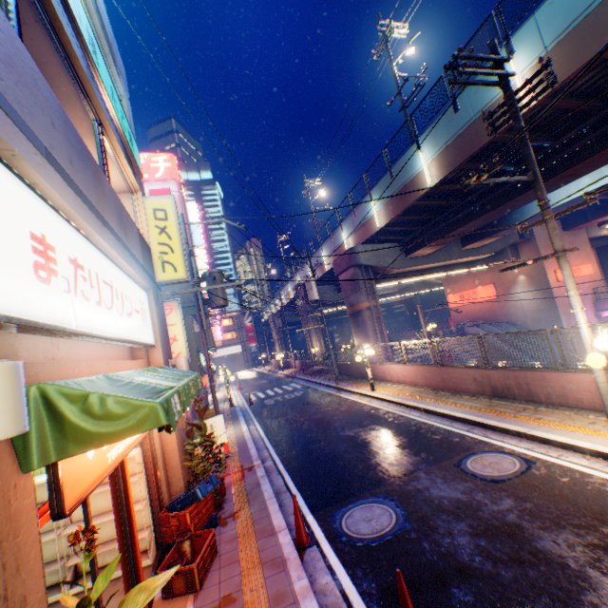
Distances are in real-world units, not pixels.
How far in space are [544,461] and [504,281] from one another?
28161 mm

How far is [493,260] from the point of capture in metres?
27.3

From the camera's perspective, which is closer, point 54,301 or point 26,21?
point 54,301

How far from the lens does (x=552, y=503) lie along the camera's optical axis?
5238 mm

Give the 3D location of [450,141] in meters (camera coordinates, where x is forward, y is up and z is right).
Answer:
(13.32, 7.14, 6.43)

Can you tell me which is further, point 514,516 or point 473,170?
point 473,170

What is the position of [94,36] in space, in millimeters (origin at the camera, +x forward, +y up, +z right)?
(5695, 5010, -3924)

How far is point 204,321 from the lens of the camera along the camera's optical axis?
12844 mm

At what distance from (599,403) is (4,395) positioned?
36.4 ft

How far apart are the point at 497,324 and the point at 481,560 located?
31.7 metres

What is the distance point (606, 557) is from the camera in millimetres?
4023

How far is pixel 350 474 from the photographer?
25.8ft

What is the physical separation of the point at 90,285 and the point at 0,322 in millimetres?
1831

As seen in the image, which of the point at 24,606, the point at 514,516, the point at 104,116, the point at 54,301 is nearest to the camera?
the point at 24,606

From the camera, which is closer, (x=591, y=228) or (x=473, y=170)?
(x=473, y=170)

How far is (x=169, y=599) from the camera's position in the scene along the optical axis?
4.67m

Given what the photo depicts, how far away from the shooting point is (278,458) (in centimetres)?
1008

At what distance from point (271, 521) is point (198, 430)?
10.9 ft

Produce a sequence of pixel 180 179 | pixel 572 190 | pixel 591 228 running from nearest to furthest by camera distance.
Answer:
1. pixel 572 190
2. pixel 591 228
3. pixel 180 179

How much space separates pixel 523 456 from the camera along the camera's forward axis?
22.7 ft

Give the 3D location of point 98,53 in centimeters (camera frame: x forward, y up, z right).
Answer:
(575, 473, -389)

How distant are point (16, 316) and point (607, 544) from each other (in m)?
7.36

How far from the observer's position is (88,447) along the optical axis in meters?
2.26
